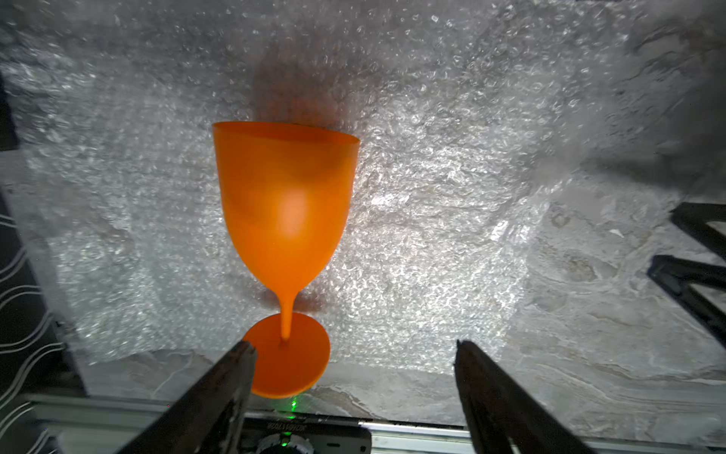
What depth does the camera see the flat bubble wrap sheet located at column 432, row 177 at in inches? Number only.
7.9
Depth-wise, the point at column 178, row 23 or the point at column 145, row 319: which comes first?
point at column 178, row 23
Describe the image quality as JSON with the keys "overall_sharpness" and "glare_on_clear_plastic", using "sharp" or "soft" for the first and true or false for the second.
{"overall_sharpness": "soft", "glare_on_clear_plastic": true}
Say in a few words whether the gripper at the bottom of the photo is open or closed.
It is open.
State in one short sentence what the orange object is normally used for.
It is a goblet, normally used for drinking beverages such as wine.
